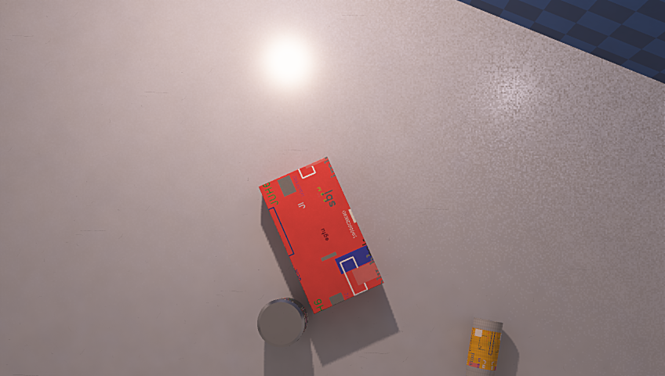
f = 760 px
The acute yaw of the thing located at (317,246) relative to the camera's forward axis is 22 deg.
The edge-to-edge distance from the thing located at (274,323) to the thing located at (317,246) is 1 cm.
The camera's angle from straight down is 7 deg.
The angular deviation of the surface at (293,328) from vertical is 90 deg.
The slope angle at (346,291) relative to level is 0 deg.
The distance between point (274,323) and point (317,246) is 14 cm.
